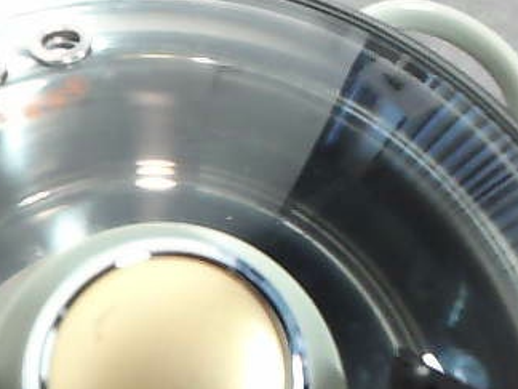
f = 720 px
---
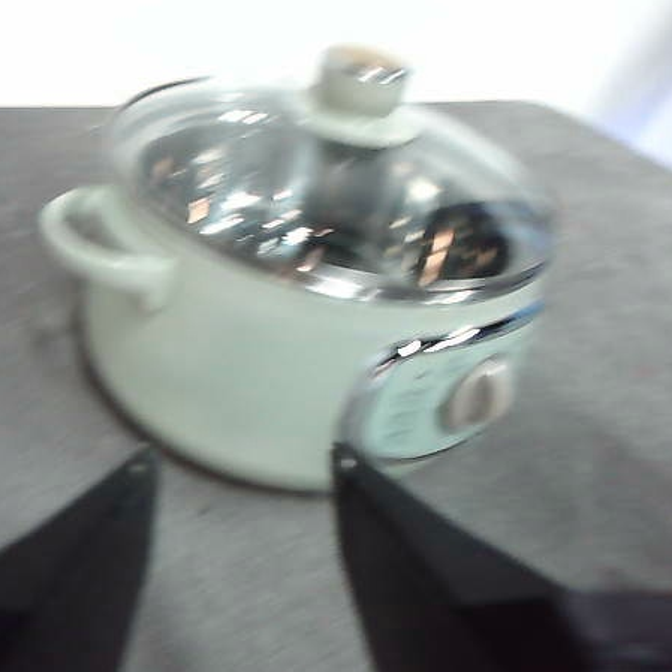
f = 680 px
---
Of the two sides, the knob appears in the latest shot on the right.
